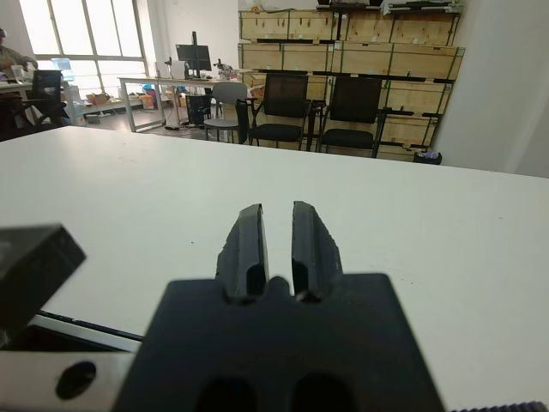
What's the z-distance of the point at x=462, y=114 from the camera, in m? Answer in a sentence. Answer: The camera sees the point at x=462, y=114 at a depth of 2.129 m.
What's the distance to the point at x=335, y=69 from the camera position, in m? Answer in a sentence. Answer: Looking through the camera, the point at x=335, y=69 is about 2.441 m away.
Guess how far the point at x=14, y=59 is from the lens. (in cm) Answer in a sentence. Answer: The distance between the lens and the point at x=14, y=59 is 226.1 cm.
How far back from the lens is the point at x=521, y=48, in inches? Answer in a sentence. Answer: Along the camera's viewing axis, the point at x=521, y=48 is 69.2 in out.
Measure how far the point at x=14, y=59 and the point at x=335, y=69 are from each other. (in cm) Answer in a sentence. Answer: The point at x=335, y=69 lies at a distance from the point at x=14, y=59 of about 306.6 cm.
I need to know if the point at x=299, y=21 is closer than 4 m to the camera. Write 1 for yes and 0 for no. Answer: 1
